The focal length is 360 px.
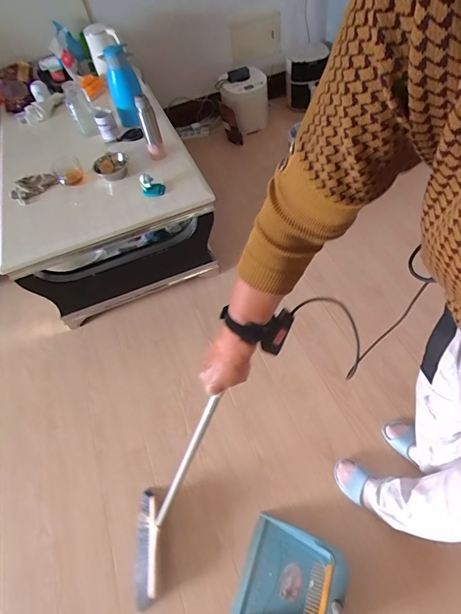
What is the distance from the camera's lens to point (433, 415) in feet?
2.656

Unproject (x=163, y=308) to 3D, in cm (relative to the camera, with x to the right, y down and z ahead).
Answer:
(-30.0, 0.6, 161.2)

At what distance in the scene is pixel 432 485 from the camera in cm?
73.8

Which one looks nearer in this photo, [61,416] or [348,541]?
[348,541]

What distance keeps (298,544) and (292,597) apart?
0.422 ft

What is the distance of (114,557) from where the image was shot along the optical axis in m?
1.068

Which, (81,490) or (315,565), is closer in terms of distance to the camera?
(315,565)

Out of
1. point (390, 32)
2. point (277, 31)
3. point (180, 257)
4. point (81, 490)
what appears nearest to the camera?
point (390, 32)

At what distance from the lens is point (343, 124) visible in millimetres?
267

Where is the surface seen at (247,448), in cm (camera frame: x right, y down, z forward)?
(5.6, 47.8, 120.7)

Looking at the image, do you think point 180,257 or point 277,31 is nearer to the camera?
point 180,257

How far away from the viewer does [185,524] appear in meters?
1.062

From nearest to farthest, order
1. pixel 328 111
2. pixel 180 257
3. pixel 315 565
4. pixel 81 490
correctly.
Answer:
1. pixel 328 111
2. pixel 315 565
3. pixel 81 490
4. pixel 180 257

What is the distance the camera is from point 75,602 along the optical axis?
1.002 metres

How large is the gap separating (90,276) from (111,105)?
1.138 metres

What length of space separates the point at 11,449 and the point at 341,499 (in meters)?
1.136

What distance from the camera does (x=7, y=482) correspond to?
1.215m

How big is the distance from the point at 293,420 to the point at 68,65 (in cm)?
193.8

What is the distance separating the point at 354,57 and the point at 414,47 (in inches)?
1.72

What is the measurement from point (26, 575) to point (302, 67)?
2.836m

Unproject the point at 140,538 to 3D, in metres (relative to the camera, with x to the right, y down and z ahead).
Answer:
(-0.269, 0.694, 1.072)

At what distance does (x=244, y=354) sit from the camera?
51.9cm

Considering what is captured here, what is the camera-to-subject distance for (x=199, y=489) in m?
1.121
